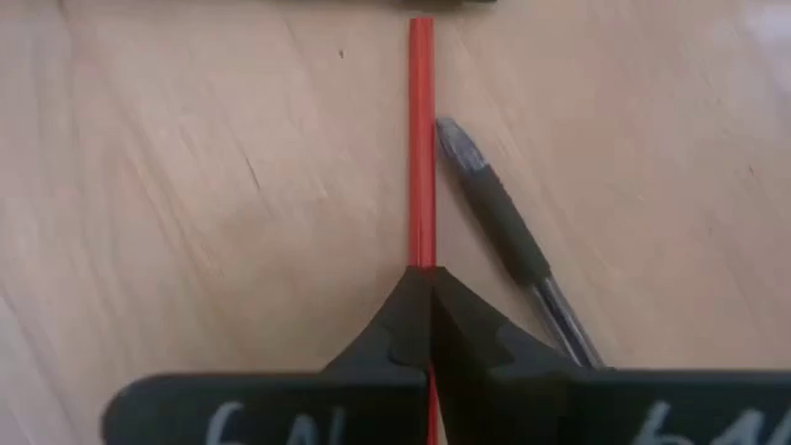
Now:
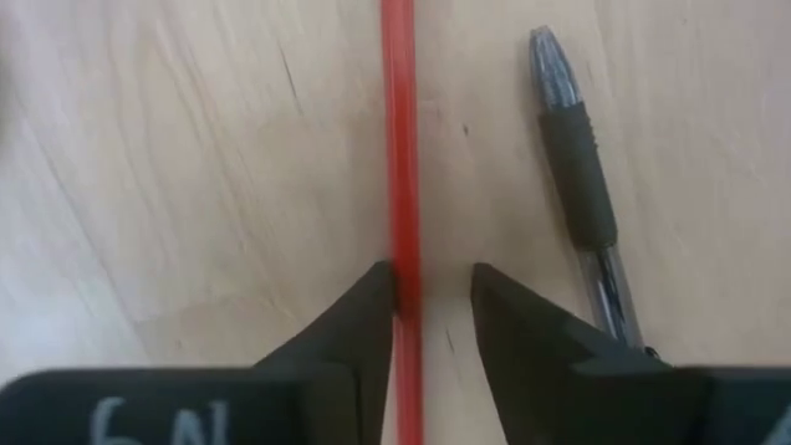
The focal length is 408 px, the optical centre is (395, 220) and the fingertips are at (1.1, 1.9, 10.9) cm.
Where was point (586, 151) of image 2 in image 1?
[500, 199]
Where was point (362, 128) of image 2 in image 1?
[324, 210]
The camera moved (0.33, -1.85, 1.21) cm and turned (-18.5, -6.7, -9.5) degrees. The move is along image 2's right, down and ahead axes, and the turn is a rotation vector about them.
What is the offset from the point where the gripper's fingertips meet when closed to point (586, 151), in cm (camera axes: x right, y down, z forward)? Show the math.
Match in image 1: (500, 199)
Lens distortion: small
Corrected for the turn = (500, 199) rotated by (18.5, 6.7, 9.5) degrees = (576, 81)
Shift in y = 81 - 151 = -70 px
Pixels from centre = 81 - 220 = -139 px
Depth = (focal length * move down - pixels from centre * move ahead) / shift = (408 * (-1.85) - (-139) * 1.21) / (-70) = (-754.8 - (-168.19)) / (-70) = -586.61 / (-70) = 8.4 cm
Right of the camera = (x - centre x) * depth / focal length = (586 - 395) * 8.4 / 408 = 3.9 cm
Down from the camera = (y - centre y) * depth / focal length = (151 - 220) * 8.4 / 408 = -1.4 cm
Offset = (right, down, depth) - fingertips = (3.9, -1.4, 8.4) - (1.1, 1.9, 10.9) = (2.8, -3.3, -2.5) cm
Would the fingertips close on that exact spot? no
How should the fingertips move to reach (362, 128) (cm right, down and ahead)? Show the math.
Match in image 1: (324, 210)
Lens distortion: small
Corrected for the turn = (324, 210) rotated by (18.5, 6.7, 9.5) degrees = (384, 65)
Shift in y = 65 - 128 = -63 px
Pixels from centre = 65 - 220 = -155 px
Depth = (focal length * move down - pixels from centre * move ahead) / shift = (408 * (-1.85) - (-155) * 1.21) / (-63) = (-754.8 - (-187.55)) / (-63) = -567.25 / (-63) = 9.0 cm
Right of the camera = (x - centre x) * depth / focal length = (362 - 395) * 9.0 / 408 = -0.7 cm
Down from the camera = (y - centre y) * depth / focal length = (128 - 220) * 9.0 / 408 = -2.0 cm
Offset = (right, down, depth) - fingertips = (-0.7, -2.0, 9.0) - (1.1, 1.9, 10.9) = (-1.8, -3.9, -1.9) cm
Would the fingertips close on that exact spot? no
